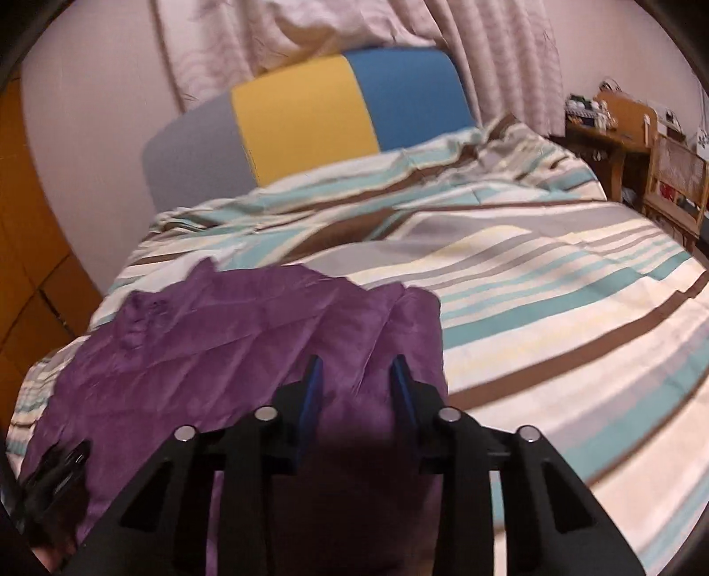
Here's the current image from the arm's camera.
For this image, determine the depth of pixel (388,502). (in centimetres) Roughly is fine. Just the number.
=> 9
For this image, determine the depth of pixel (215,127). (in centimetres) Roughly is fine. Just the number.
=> 64
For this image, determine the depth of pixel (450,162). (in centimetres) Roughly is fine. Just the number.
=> 68
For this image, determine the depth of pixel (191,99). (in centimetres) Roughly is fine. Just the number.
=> 68
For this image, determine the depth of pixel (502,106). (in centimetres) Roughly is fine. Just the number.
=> 77
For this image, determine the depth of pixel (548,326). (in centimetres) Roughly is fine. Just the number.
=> 17
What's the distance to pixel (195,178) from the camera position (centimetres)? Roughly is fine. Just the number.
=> 69
